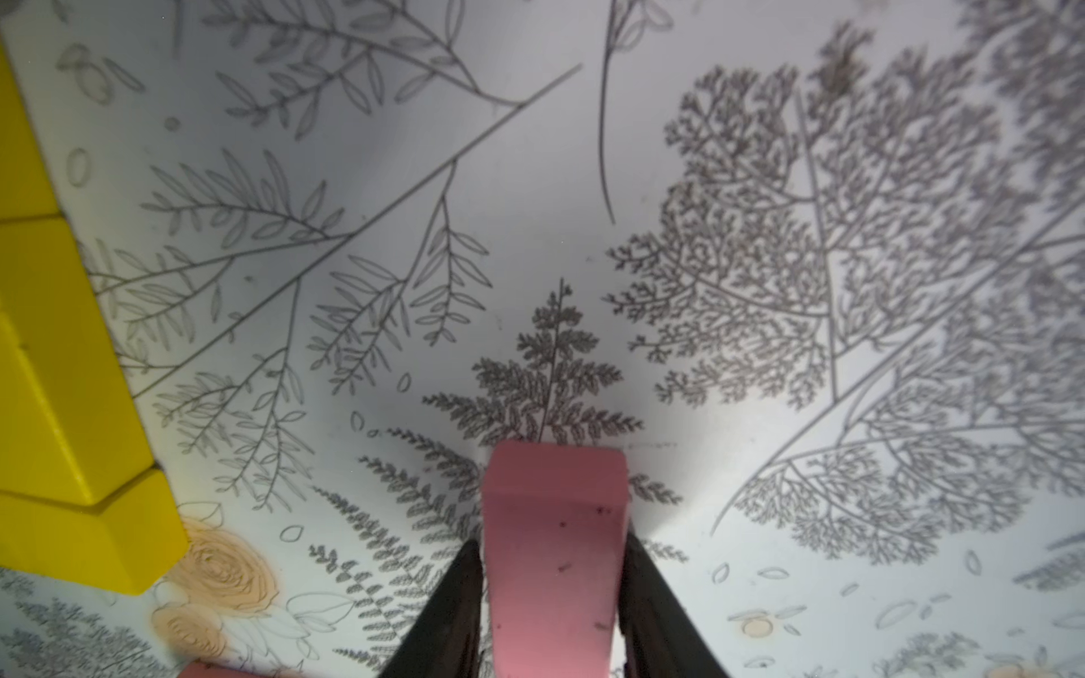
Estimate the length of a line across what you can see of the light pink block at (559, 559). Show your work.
Real size ~ 3.0 cm
Endpoints: (485, 559), (622, 559)
Size in the image = 622 - 485 = 137 px
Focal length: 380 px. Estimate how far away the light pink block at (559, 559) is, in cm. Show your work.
Distance from the camera = focal length * real size / size in the image = 380 * 3.0 / 137 = 8.3 cm
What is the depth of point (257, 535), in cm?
11.1
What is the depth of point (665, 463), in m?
0.085
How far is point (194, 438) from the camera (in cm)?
9.9
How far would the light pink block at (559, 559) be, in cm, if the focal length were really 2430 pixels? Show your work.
Distance from the camera = focal length * real size / size in the image = 2430 * 3.0 / 137 = 53.2 cm
